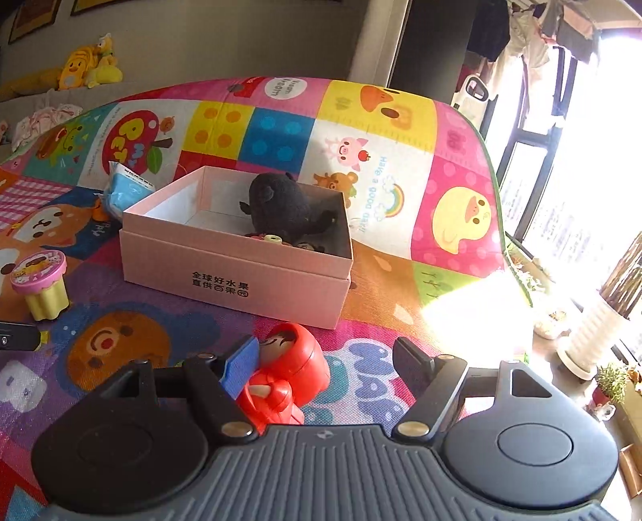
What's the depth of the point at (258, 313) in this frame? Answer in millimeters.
241 millimeters

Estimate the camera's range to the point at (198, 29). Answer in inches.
36.3 inches

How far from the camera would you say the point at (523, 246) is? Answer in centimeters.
212.7 centimeters

